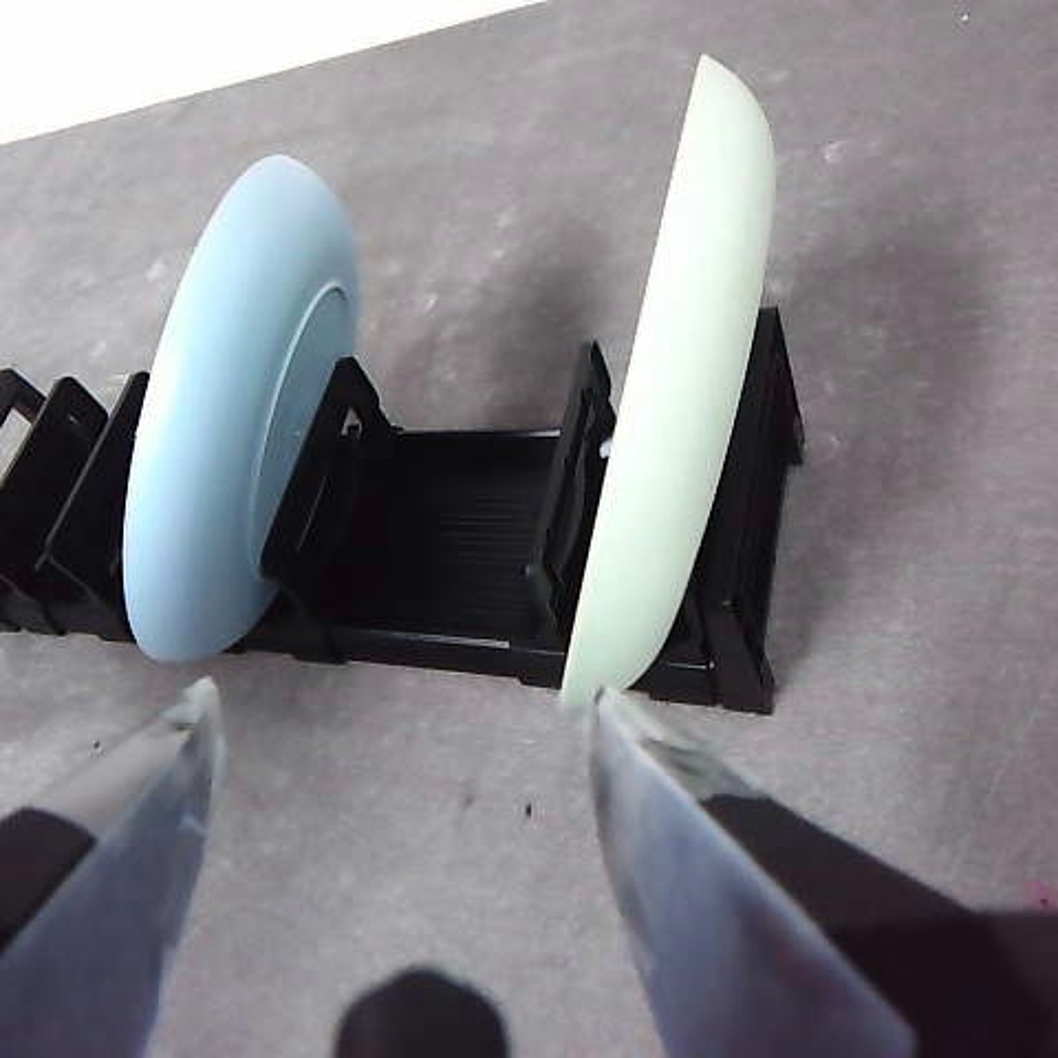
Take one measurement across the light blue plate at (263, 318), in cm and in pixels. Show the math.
Physical size ≈ 18.1 cm
Edge pixels: (157, 657), (310, 173)
Size in the image = √((310 − 157)² + (657 − 173)²) = 508 px
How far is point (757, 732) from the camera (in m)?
0.347
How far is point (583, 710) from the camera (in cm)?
37.3
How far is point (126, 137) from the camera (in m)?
0.820
